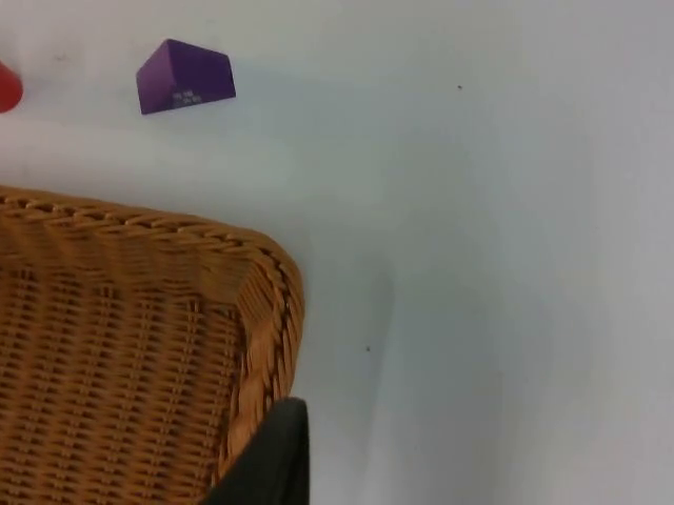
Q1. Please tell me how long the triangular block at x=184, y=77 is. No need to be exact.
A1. 0.06 m

